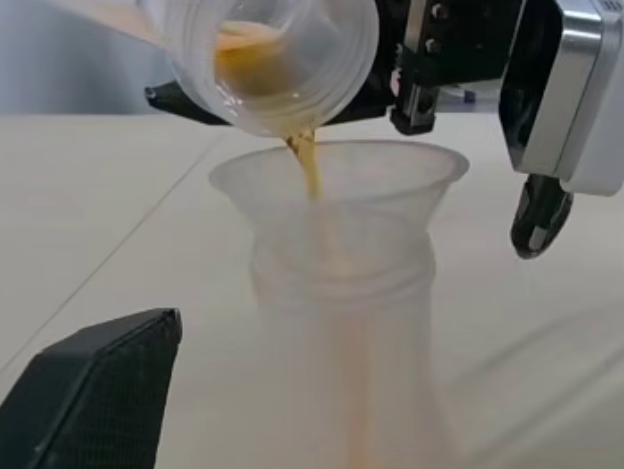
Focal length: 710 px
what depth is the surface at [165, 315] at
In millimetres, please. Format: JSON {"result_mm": 99}
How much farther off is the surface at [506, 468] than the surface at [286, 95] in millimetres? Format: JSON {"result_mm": 93}
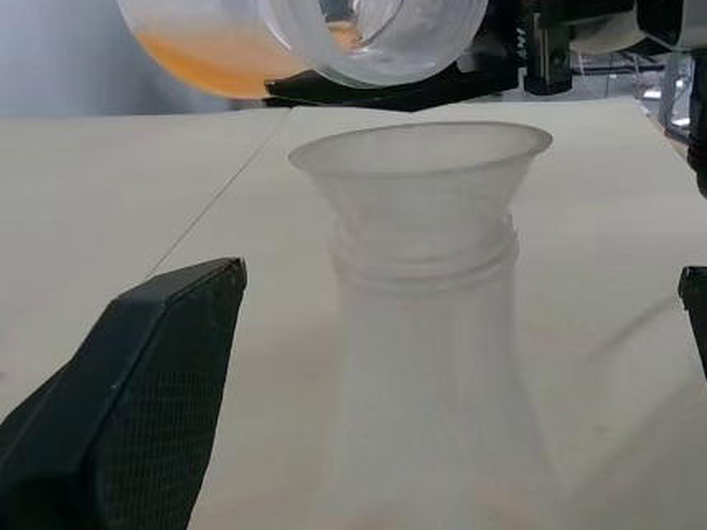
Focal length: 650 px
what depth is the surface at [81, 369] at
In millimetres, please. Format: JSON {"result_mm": 68}
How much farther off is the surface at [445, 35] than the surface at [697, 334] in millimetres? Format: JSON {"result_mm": 56}
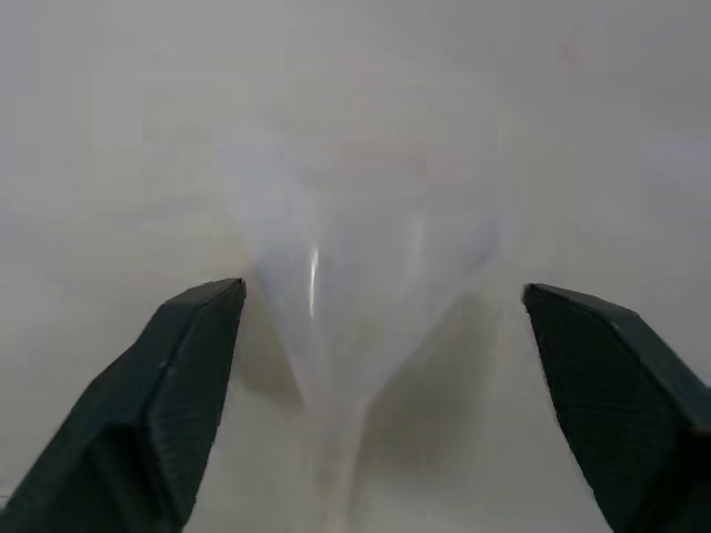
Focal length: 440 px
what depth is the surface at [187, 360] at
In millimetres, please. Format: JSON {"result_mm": 67}
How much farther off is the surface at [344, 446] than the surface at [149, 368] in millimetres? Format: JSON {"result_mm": 32}
